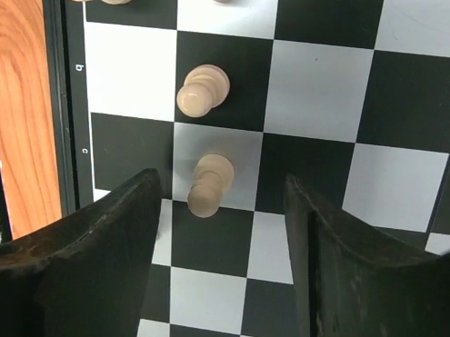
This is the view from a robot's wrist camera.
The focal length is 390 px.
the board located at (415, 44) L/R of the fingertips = right
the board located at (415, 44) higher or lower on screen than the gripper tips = higher
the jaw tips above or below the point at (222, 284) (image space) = above
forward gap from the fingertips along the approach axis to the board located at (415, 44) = 2.9 cm
